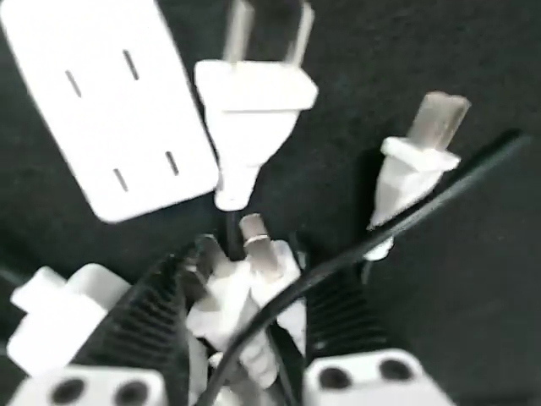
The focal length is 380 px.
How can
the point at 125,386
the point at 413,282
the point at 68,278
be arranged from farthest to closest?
the point at 413,282, the point at 68,278, the point at 125,386

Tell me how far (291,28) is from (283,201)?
0.05 metres

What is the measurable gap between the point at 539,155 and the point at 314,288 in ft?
0.29

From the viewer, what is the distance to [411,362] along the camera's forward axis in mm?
77

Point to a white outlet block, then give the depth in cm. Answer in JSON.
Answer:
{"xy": [111, 111], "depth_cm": 8.5}

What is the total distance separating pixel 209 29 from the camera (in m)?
0.10

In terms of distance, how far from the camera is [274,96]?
9.1 cm

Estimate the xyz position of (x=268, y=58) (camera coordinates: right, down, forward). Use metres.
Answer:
(0.001, -0.037, 0.102)

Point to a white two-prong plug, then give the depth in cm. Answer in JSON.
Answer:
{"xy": [246, 271], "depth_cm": 11.8}

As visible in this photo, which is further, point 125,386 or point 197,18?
point 197,18

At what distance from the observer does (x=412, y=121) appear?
0.12m

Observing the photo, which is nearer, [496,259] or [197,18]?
[197,18]

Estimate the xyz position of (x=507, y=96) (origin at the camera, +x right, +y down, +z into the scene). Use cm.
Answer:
(7.3, -3.0, 11.6)

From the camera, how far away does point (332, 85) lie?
10.9 centimetres

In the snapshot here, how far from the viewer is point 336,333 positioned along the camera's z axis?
0.287ft

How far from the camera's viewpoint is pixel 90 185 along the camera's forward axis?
90 mm

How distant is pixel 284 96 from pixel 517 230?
108 millimetres

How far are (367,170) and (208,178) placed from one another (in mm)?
53

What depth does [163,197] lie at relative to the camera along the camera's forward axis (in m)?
0.10
